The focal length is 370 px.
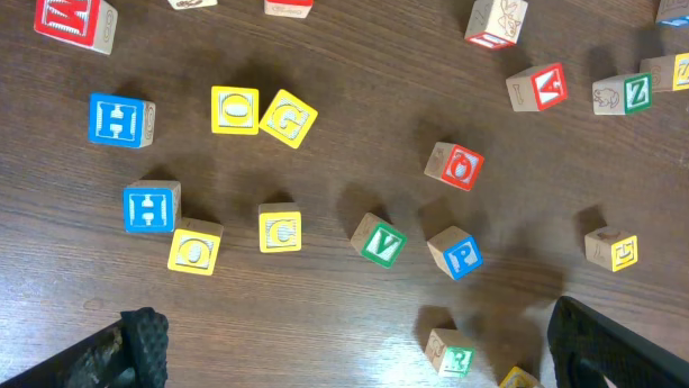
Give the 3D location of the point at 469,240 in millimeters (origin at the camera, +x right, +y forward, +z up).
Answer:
(105, 306, -39)

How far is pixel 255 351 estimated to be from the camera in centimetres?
31.5

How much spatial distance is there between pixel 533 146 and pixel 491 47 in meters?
0.100

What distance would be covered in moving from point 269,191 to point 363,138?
8.7cm

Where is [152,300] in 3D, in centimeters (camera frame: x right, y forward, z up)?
(-15.1, 28.6, -8.4)

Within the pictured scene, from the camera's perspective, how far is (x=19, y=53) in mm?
236

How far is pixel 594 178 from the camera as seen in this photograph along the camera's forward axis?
1.188 ft

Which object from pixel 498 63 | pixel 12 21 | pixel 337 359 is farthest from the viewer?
pixel 337 359

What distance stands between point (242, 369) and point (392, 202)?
0.640ft

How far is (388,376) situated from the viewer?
13.87 inches

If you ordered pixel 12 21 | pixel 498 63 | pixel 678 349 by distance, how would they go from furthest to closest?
pixel 678 349 → pixel 498 63 → pixel 12 21

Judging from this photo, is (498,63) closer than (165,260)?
No

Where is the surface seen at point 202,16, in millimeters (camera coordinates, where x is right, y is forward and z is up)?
(-99, 255, 124)

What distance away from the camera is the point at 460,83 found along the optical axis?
1.014 ft

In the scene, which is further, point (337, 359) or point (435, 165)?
point (337, 359)

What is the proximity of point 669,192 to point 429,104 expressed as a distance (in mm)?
302

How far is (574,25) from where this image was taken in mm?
322

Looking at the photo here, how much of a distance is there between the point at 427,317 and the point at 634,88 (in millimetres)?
275

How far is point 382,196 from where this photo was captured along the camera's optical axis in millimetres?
313

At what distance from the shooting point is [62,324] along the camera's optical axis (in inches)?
10.76

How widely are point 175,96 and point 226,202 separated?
0.280 ft

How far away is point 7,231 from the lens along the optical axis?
0.831 feet

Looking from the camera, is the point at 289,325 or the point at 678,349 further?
the point at 678,349
